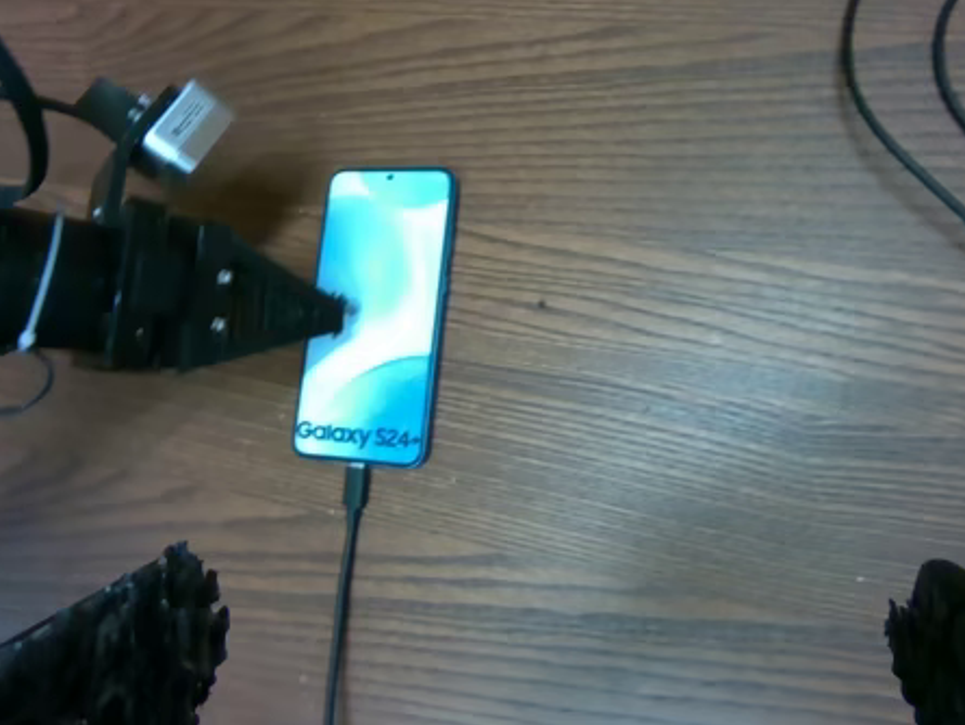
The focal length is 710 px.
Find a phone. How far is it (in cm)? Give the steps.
Location: (367, 396)
Edges: (359, 461), (392, 170)
Size in the image = √((392 − 359)² + (461 − 170)²) = 293 px
Physical size ≈ 15.6 cm
Distance from the camera = focal length × physical size ÷ size in the image = 710 × 15.6 ÷ 293 = 37.8 cm
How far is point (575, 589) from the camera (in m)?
0.34
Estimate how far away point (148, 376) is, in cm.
40.1
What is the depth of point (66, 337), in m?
0.28
